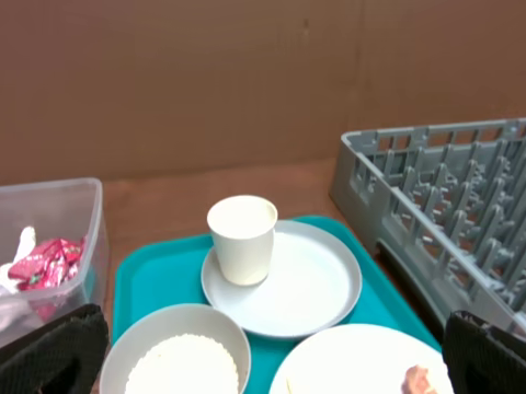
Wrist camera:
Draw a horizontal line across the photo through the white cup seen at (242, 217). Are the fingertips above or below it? Below.
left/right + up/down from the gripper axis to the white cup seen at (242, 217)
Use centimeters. 3.9 centimeters left and 13.1 centimeters down.
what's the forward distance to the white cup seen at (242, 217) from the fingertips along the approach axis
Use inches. 11.5 inches.
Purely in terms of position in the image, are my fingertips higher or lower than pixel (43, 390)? Higher.
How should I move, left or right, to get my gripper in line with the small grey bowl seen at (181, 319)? Left.
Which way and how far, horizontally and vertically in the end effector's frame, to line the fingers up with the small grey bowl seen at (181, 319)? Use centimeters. 9.1 centimeters left and 18.3 centimeters down.
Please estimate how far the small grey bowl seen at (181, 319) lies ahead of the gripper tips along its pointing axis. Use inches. 7.3 inches.
